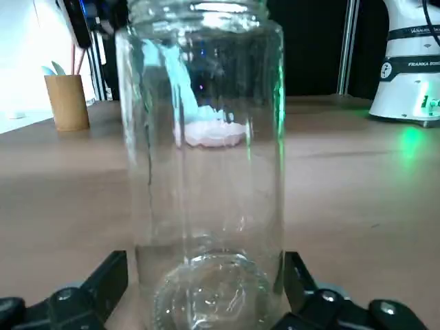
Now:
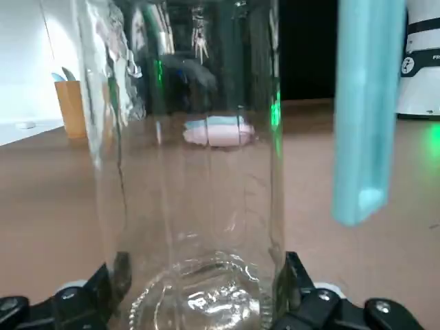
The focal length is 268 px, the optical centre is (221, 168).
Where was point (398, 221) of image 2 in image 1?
[347, 219]
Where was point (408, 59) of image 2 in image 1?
[386, 64]
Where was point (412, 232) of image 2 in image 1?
[356, 230]
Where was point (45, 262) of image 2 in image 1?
[35, 251]
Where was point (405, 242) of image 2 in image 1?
[348, 238]
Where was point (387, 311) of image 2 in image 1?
on the gripper
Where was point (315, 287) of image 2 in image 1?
on the gripper
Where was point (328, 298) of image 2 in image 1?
on the gripper
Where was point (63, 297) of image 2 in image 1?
on the gripper
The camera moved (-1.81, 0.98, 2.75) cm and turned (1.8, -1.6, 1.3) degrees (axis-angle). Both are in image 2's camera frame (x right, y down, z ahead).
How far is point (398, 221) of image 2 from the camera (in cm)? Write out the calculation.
Same point in image 1: (347, 219)
Lens distortion: small
Corrected for the turn = (347, 219) rotated by (-1.8, 1.6, -1.3) degrees = (358, 226)
Parallax in x = 358 − 398 = -40 px
Pixels from centre = 358 − 221 = 137 px
Depth = (focal length × move right − pixels from centre × move ahead) / parallax = (268 × (-1.81) − 137 × 2.75) / (-40) = (-485.08 − 376.75) / (-40) = -861.83 / (-40) = 21.5 cm
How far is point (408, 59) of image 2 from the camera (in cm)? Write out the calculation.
Same point in image 1: (386, 64)
Lens distortion: small
Corrected for the turn = (386, 64) rotated by (-1.8, 1.6, -1.3) degrees = (392, 68)
Parallax in x = 392 − 408 = -16 px
Pixels from centre = 392 − 221 = 171 px
Depth = (focal length × move right − pixels from centre × move ahead) / parallax = (268 × (-1.81) − 171 × 2.75) / (-16) = (-485.08 − 470.25) / (-16) = -955.33 / (-16) = 59.7 cm
